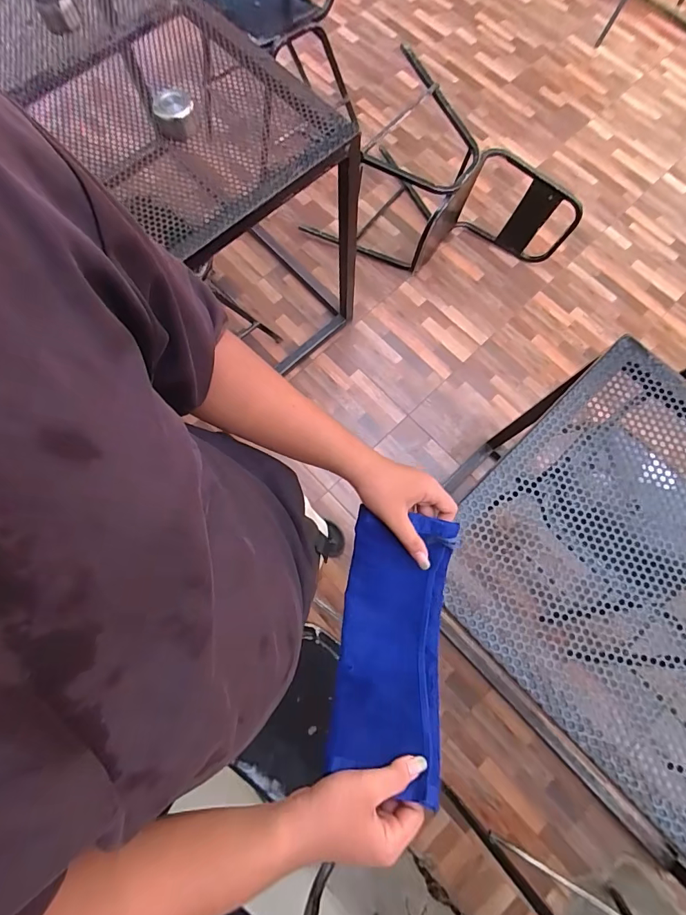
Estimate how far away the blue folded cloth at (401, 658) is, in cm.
47.1
